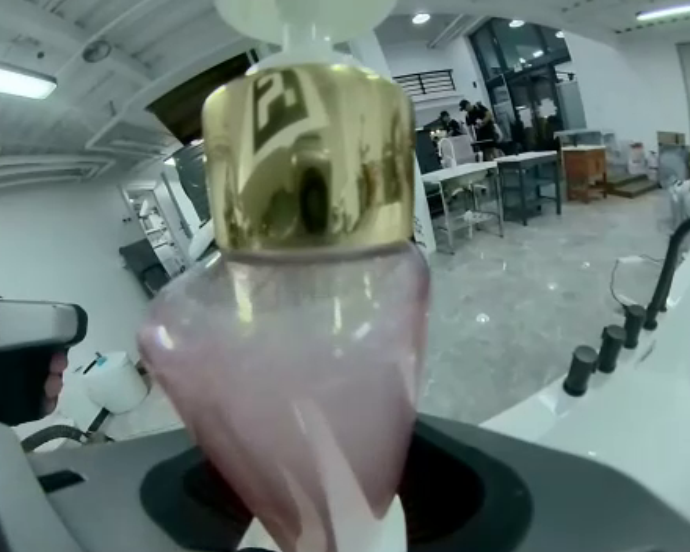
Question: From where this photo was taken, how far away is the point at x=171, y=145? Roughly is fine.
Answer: 3.1 m

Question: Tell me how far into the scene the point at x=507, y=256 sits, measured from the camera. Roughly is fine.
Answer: 2.0 m

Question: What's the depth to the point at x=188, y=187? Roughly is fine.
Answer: 2.2 m

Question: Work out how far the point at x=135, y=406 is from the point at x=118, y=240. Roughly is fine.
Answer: 2.3 m

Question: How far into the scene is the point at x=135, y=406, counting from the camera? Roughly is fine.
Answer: 1.5 m

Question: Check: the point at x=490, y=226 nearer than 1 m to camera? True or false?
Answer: false

